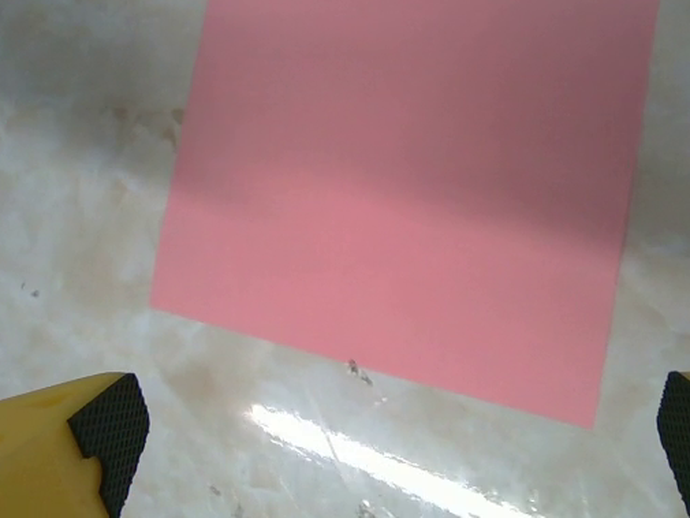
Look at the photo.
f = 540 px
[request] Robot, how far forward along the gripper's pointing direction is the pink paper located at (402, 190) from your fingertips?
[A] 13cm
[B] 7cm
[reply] [A]
